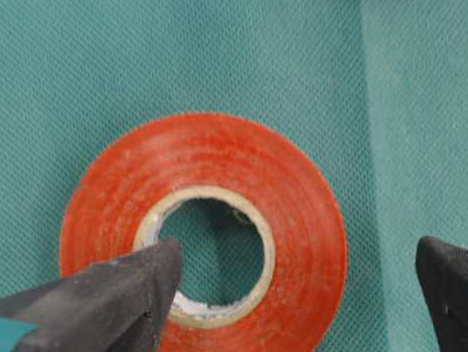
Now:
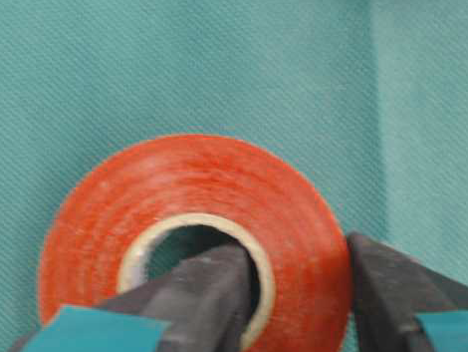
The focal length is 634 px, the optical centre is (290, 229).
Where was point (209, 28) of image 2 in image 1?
[210, 24]
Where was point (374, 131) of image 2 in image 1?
[363, 120]
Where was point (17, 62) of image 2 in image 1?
[30, 55]
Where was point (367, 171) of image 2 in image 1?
[357, 157]
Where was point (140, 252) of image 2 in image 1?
moved
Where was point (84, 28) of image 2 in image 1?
[92, 23]
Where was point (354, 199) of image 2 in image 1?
[344, 184]
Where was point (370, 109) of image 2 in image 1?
[360, 100]
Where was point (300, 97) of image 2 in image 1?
[294, 88]
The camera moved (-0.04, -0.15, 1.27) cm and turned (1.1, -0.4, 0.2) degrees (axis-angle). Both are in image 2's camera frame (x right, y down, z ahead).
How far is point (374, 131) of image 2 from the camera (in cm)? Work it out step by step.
Match in image 1: (363, 120)
Lens distortion: small
Corrected for the turn = (363, 120) rotated by (-1.1, 0.4, -0.2) degrees = (367, 132)
Parallax in x = 367 - 374 = -7 px, too small to triangulate
Depth by eye ≈ 16.3 cm
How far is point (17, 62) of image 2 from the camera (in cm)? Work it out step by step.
Match in image 1: (30, 55)
Lens distortion: small
Corrected for the turn = (30, 55) rotated by (-1.1, 0.4, -0.2) degrees = (36, 69)
Parallax in x = 36 - 17 = 19 px
Pixels from centre = 36 - 290 = -254 px
Depth = (focal length × move right - pixels from centre × move ahead) / parallax = (634 × (-0.04) - (-254) × 1.27) / 19 = (-25.36 - (-322.58)) / 19 = 297.22 / 19 = 15.6 cm
